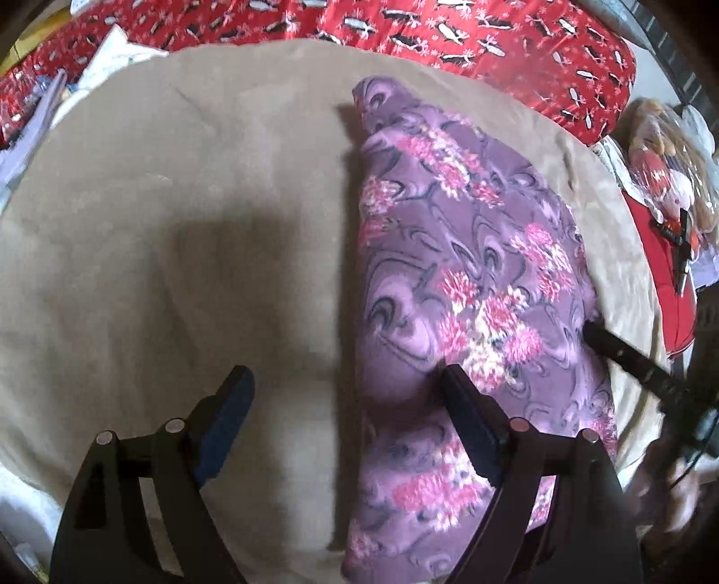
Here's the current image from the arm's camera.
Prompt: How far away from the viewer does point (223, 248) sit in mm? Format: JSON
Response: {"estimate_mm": 147}

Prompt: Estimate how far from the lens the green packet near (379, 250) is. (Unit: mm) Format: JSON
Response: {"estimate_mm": null}

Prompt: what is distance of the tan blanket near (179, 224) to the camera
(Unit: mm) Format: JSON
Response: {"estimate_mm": 147}

